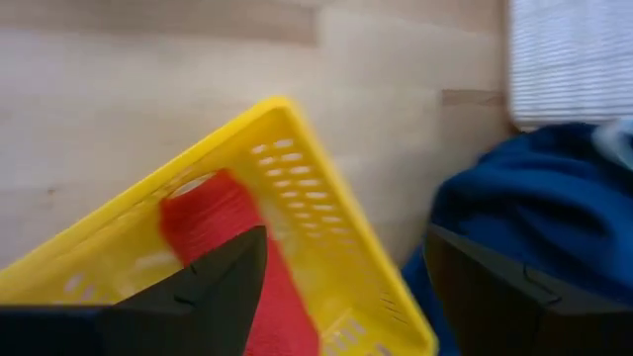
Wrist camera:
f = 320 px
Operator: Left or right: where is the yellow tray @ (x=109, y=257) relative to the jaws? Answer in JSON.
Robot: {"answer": "left"}
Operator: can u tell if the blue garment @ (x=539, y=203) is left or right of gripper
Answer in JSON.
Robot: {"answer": "right"}
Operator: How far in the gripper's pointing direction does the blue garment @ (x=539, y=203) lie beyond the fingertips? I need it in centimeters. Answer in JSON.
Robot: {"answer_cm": 4.8}
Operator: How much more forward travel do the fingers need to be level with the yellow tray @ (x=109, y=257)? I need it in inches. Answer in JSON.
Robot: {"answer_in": 1.1}
